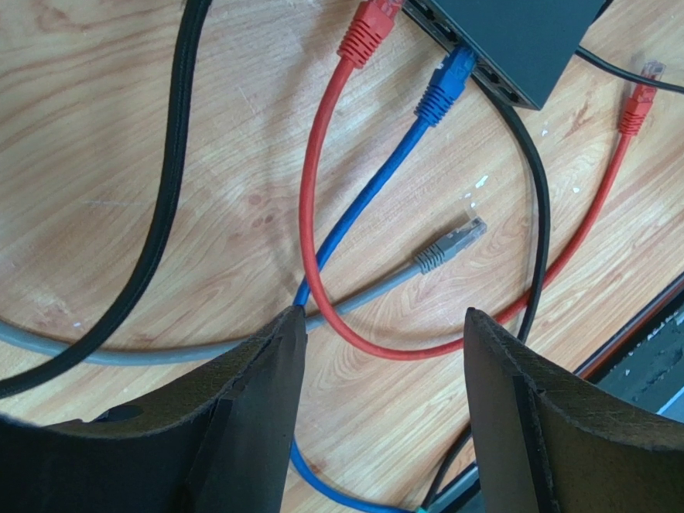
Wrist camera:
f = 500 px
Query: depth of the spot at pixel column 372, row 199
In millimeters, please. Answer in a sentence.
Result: The spot at pixel column 372, row 199 appears at a camera distance of 249 mm.
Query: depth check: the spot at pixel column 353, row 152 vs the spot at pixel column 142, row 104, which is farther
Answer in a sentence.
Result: Of the two, the spot at pixel column 353, row 152 and the spot at pixel column 142, row 104, the farther is the spot at pixel column 353, row 152.
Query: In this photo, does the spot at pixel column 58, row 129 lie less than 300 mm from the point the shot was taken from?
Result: yes
